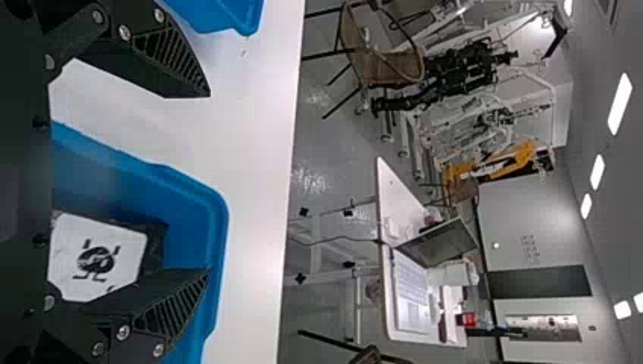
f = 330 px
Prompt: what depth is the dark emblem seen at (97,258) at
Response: ~248 mm.

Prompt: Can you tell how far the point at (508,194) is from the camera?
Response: ~8613 mm.

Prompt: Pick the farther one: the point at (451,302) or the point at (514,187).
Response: The point at (514,187).

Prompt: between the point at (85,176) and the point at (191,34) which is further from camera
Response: The point at (191,34).

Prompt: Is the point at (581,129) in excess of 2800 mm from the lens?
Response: Yes.

